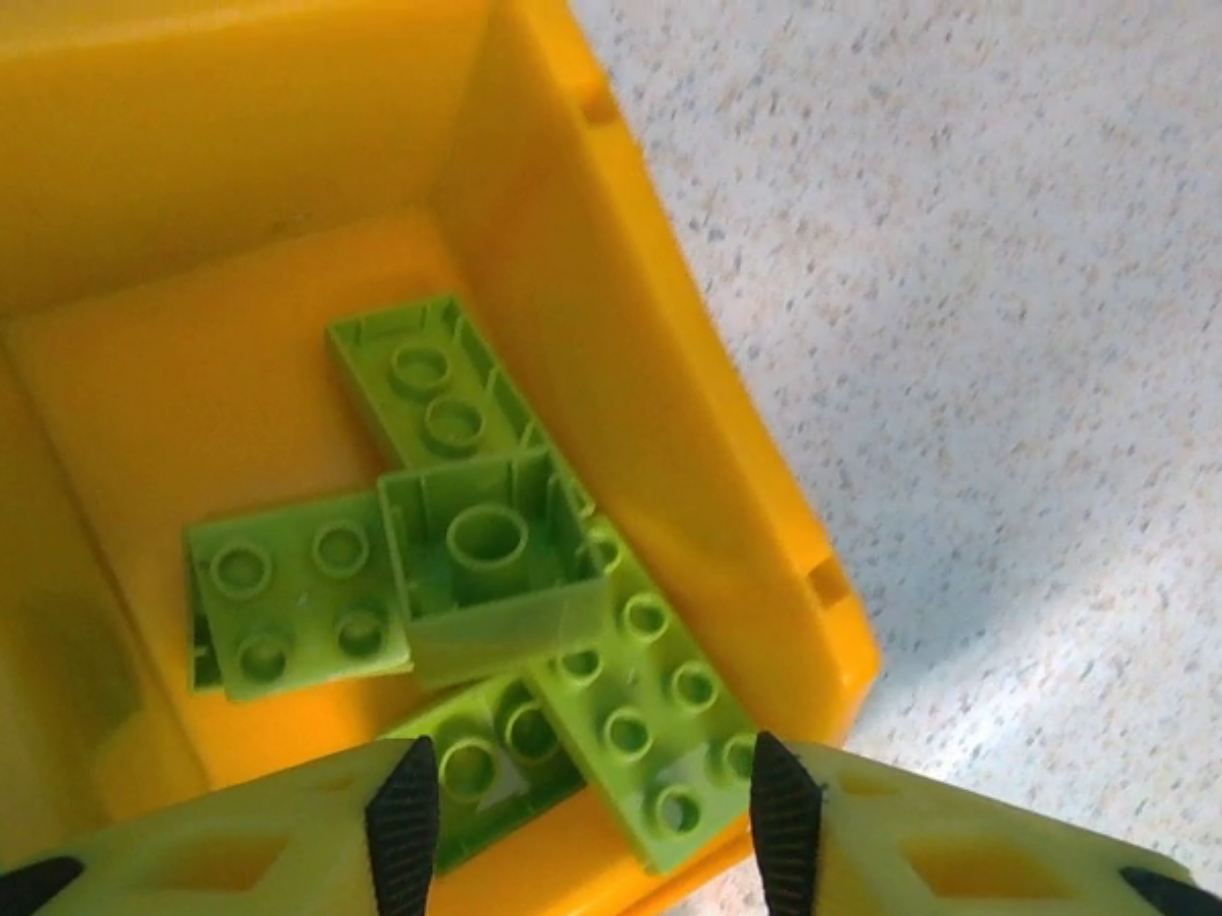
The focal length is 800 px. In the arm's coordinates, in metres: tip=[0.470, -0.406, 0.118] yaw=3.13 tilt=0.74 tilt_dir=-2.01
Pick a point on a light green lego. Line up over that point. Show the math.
Light green lego: pixel (500, 582)
Going straight down, the gripper lands at: (466, 718)
Offset right in the image ~ -0.003 m
Offset up in the image ~ 0.025 m
Image right, in the arm's axes = (cos(yaw), sin(yaw)) = (cos(3.13), sin(3.13)) = (-1.000, 0.012)
Image up, in the arm's axes = (-sin(yaw), cos(yaw)) = (-0.012, -1.000)
Move = offset right * image right + offset up * image up = -0.003 * (-1.000, 0.012) + 0.025 * (-0.012, -1.000) = (0.003, -0.025) m
Target = tip + move = (0.470, -0.406) + (0.003, -0.025) = (0.473, -0.431) m
Length of the move = sqrt(0.003**2 + (-0.025)**2) = 0.025 m
Already lined up (within 0.02 m)? 0.025 >= 0.02, so no
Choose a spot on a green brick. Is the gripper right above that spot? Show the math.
Green brick: pixel (292, 586)
Going straight down, the gripper lands at: (466, 718)
Offset right in the image ~ -0.036 m
Offset up in the image ~ 0.025 m
Image right, in the arm's axes = (cos(yaw), sin(yaw)) = (cos(3.13), sin(3.13)) = (-1.000, 0.012)
Image up, in the arm's axes = (-sin(yaw), cos(yaw)) = (-0.012, -1.000)
Move = offset right * image right + offset up * image up = -0.036 * (-1.000, 0.012) + 0.025 * (-0.012, -1.000) = (0.036, -0.025) m
Target = tip + move = (0.470, -0.406) + (0.036, -0.025) = (0.506, -0.431) m
Length of the move = sqrt(0.036**2 + (-0.025)**2) = 0.044 m
Lined up (within 0.02 m)? 0.044 >= 0.02, so no
